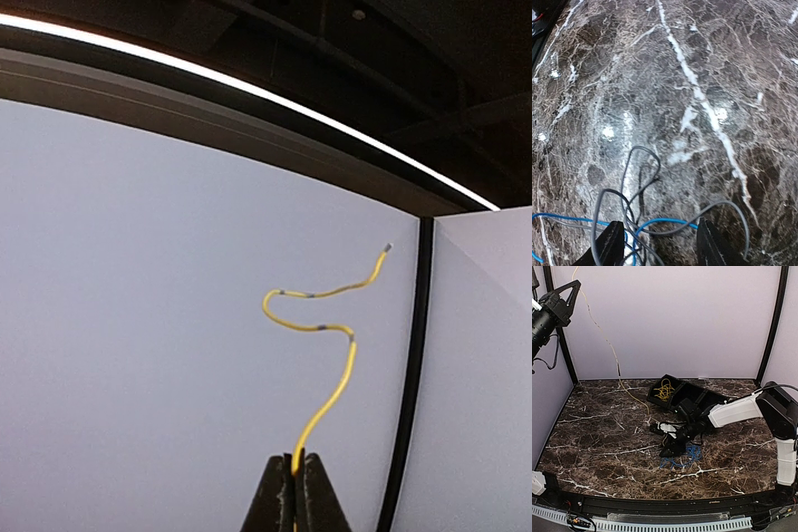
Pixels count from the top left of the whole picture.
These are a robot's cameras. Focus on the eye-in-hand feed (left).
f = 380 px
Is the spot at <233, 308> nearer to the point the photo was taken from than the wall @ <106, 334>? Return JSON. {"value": false}
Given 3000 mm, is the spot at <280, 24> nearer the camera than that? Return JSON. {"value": true}
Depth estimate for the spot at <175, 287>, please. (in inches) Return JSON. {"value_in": 25.6}
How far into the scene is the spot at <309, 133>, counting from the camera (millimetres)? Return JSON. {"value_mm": 3134}
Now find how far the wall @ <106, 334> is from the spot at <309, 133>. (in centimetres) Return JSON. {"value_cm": 290.7}
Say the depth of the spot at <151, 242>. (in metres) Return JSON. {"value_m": 0.628}
